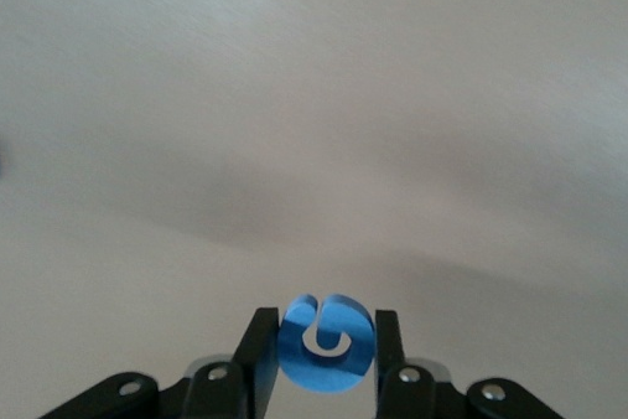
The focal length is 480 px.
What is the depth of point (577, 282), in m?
0.25
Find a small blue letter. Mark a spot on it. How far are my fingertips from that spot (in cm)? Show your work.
Where the fingertips would meet: pixel (325, 350), depth ≈ 16.4 cm
Small blue letter: pixel (320, 373), depth ≈ 15.0 cm
Forward = object depth - fingertip depth = 15.0 - 16.4 = -1.4 cm
Right of the fingertips ≈ -0.1 cm
Down from the fingertips ≈ 0.2 cm
Total distance = √(forward² + right² + down²) = √((-1.4)² + (-0.1)² + 0.2²) = 1.4 cm
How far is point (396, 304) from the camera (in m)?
0.26
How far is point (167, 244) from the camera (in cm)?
25.6
